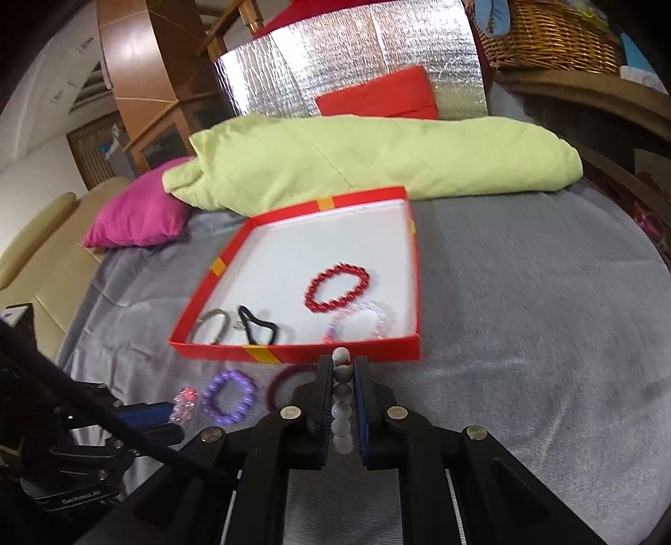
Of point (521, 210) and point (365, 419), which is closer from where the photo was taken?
point (365, 419)

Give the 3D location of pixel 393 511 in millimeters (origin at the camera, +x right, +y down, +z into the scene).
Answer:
(33, 131, 113)

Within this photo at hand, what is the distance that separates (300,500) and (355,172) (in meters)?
0.424

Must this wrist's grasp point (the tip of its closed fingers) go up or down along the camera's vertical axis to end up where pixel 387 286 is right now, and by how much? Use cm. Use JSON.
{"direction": "up", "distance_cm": 4.6}

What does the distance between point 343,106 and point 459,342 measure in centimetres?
90.2

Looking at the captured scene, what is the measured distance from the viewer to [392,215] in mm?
341

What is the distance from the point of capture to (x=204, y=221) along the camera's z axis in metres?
0.561

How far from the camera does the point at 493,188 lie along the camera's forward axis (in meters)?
0.320

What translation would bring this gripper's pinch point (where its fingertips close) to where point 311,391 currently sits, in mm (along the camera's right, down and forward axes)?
(-12, 1, -33)

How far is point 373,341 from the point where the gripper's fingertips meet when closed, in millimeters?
50

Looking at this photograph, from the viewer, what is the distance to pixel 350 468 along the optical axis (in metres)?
0.142

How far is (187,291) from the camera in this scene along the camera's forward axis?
373 mm

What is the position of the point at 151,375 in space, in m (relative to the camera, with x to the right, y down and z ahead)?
(-0.242, 0.103, 0.254)

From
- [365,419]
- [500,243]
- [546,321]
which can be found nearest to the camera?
[365,419]

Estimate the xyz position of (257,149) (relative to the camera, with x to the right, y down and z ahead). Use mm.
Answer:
(-153, -270, 405)

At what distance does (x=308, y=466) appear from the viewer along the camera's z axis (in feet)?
0.229

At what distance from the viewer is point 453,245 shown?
0.272 meters

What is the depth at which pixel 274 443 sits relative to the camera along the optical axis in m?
0.065

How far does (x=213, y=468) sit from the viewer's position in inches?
2.11

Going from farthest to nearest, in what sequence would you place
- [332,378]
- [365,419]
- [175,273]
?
[175,273], [332,378], [365,419]

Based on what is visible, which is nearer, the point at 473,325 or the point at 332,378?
the point at 332,378

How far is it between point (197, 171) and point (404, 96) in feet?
2.228

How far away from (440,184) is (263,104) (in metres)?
0.897

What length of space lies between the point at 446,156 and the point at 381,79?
2.083 feet

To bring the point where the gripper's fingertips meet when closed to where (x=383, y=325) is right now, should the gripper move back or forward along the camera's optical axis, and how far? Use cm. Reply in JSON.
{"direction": "forward", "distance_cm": 8.3}

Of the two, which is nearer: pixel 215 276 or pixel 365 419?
pixel 365 419

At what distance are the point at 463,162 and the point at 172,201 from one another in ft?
2.113
